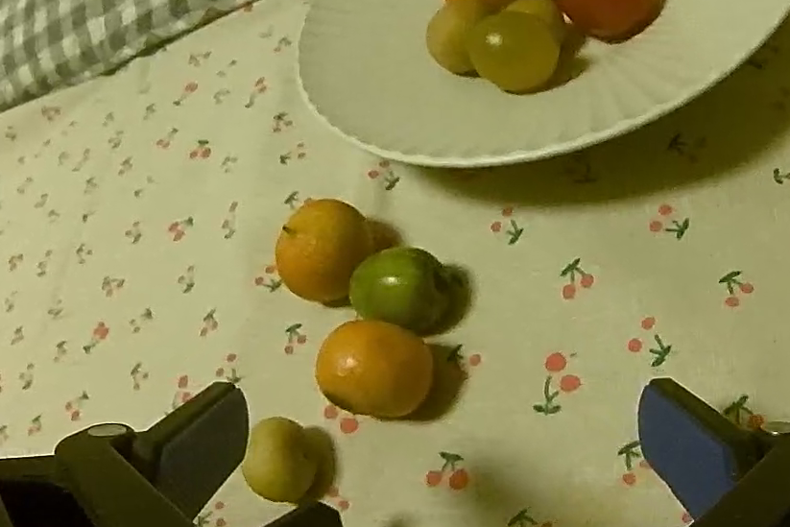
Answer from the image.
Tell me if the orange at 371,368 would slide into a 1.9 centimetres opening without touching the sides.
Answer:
no
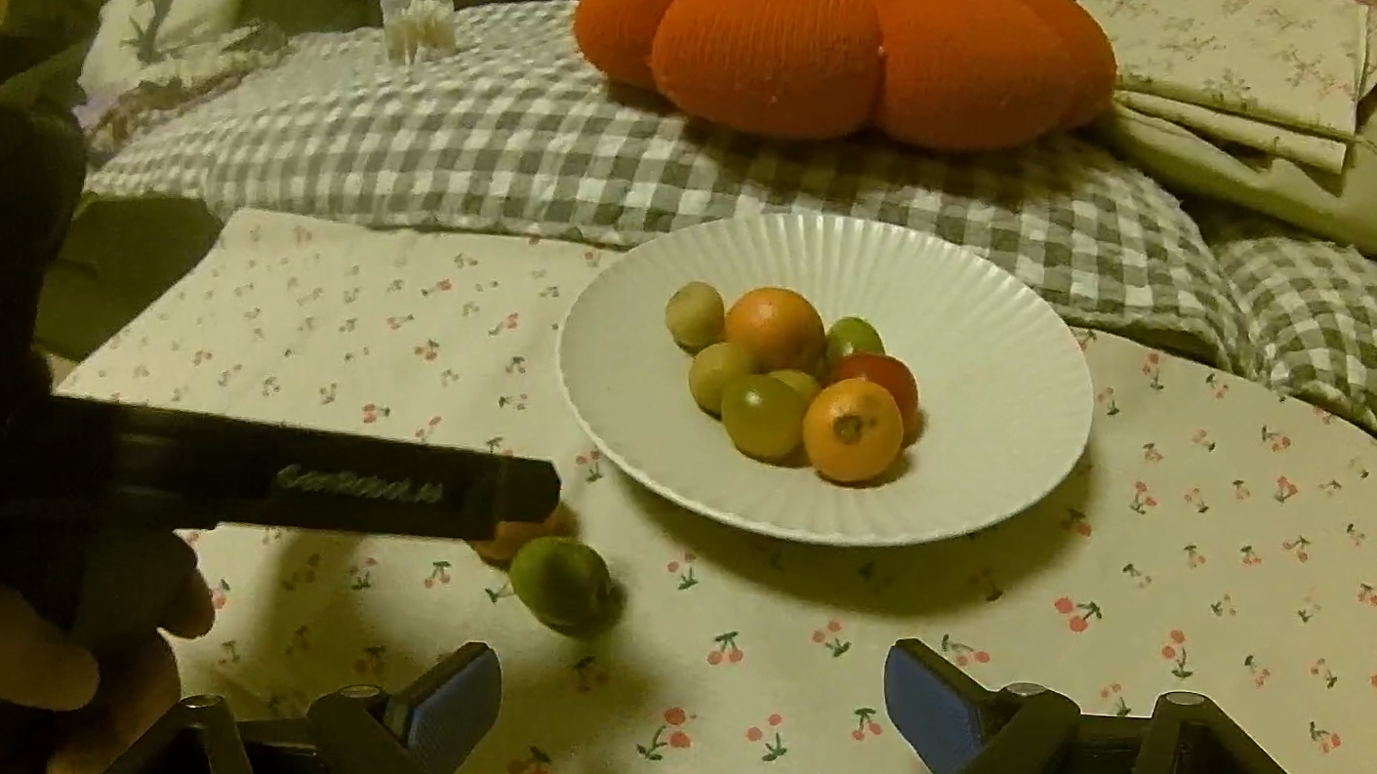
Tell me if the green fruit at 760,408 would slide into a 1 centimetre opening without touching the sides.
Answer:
no
